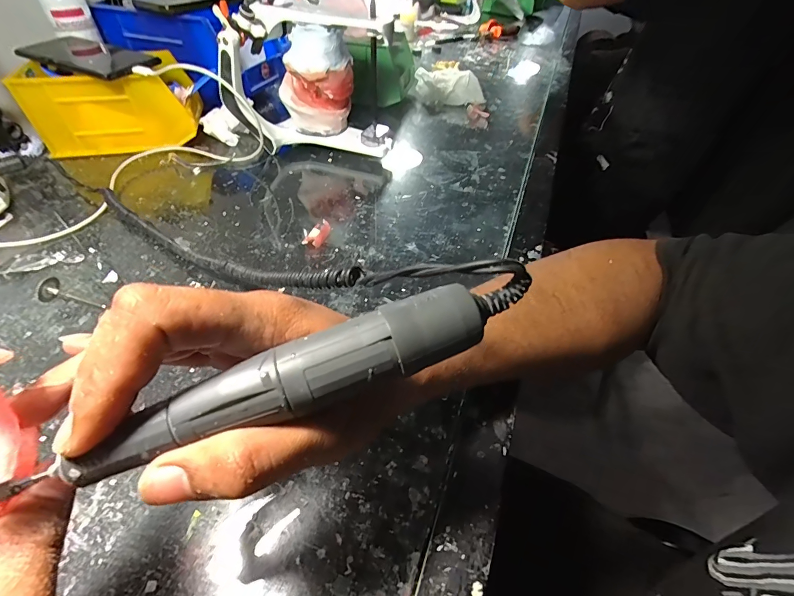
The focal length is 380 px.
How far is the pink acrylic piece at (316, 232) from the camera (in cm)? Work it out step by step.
Edge pixels: (325, 219), (303, 244)
Physical size ≈ 3.2 cm
Size in the image = √((325 - 303)² + (244 - 219)²) = 33 px
Depth = focal length · physical size / size in the image = 380 · 3.2 / 33 = 36.8 cm
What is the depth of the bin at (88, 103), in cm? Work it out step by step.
Edge pixels: (19, 108), (196, 119)
Physical size ≈ 22.1 cm
Size in the image = √((196 - 19)² + (119 - 108)²) = 177 px
Depth = focal length · physical size / size in the image = 380 · 22.1 / 177 = 47.4 cm
